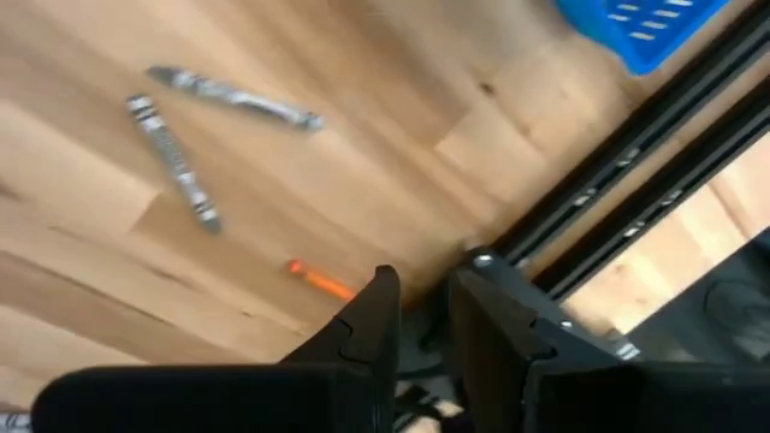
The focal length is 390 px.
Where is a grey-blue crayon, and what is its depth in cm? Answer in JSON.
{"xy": [142, 110], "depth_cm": 20.9}
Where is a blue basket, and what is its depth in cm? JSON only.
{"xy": [643, 28], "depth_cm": 20.0}
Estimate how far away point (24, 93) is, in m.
0.200
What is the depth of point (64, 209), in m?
0.231
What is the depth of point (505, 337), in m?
0.067
